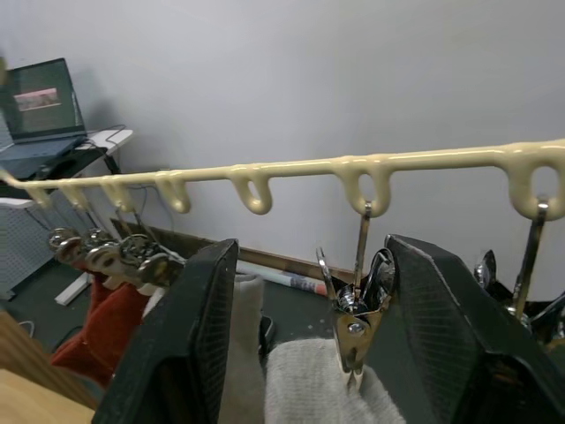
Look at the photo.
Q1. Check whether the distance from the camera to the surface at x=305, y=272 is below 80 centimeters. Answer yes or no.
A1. no

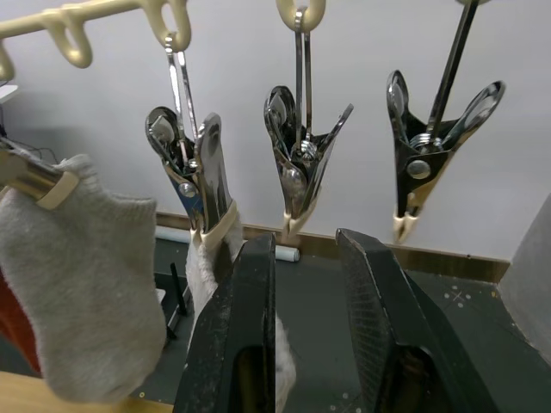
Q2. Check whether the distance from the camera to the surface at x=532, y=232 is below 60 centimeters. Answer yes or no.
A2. no

